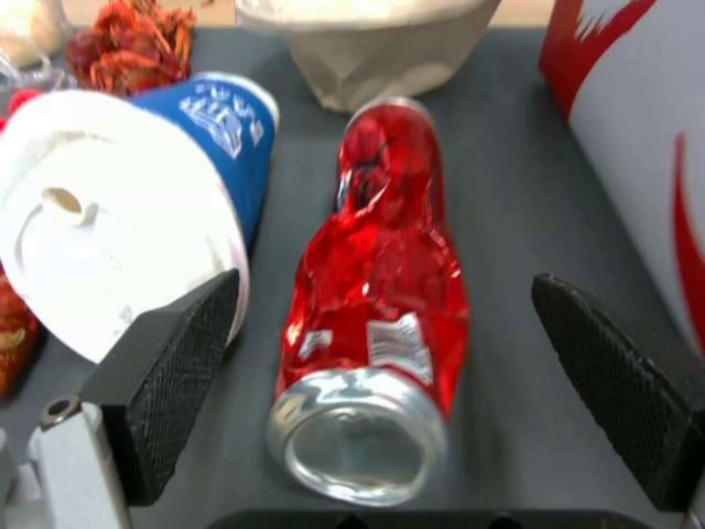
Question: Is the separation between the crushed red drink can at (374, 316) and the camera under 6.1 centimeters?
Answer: no

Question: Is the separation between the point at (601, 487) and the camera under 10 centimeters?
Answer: no

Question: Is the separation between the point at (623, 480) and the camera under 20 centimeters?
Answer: yes

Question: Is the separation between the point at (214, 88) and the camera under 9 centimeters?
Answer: no

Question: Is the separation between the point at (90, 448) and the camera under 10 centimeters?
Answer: yes

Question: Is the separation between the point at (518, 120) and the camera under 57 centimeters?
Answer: yes

